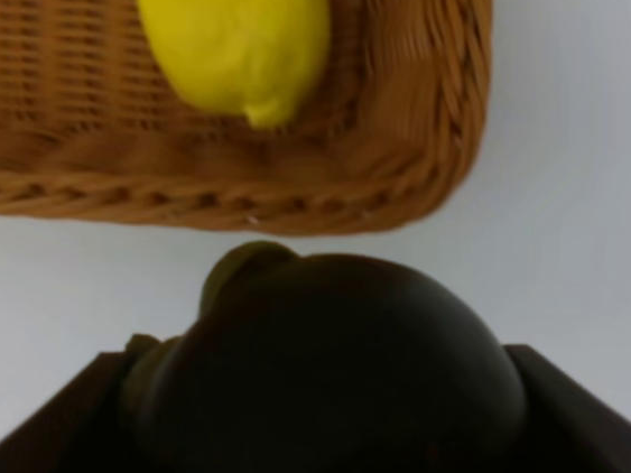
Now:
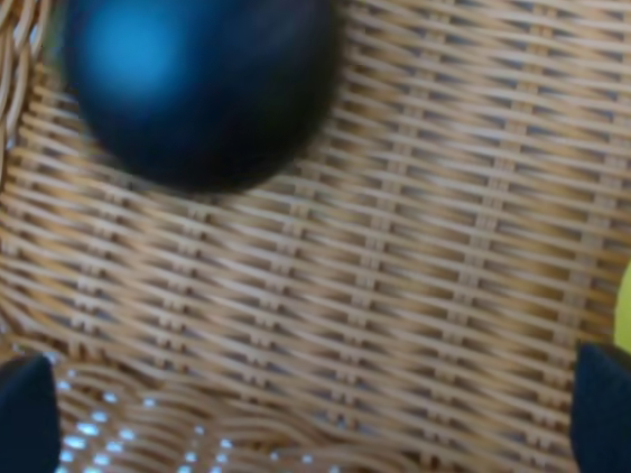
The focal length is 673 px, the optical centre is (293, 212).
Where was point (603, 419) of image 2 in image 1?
on the gripper
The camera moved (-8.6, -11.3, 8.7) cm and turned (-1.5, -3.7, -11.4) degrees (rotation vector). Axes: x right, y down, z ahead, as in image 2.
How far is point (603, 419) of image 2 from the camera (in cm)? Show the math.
Same point in image 1: it moves with the camera, so can't triangulate
Depth ≈ 10.8 cm
